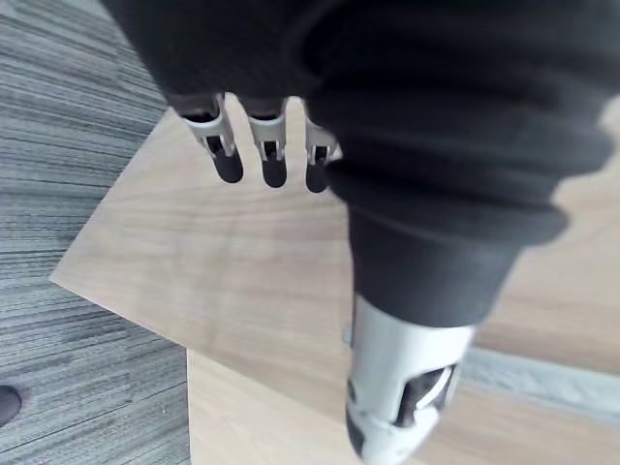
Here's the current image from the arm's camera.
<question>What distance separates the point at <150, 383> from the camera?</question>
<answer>62.3 centimetres</answer>
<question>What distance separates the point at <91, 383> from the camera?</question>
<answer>54.3 centimetres</answer>
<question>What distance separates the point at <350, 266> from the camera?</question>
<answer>13.8 centimetres</answer>
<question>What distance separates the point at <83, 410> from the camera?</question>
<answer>53.4 centimetres</answer>
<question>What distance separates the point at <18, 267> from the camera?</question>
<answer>46.8 centimetres</answer>
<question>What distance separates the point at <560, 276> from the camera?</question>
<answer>9.8 centimetres</answer>
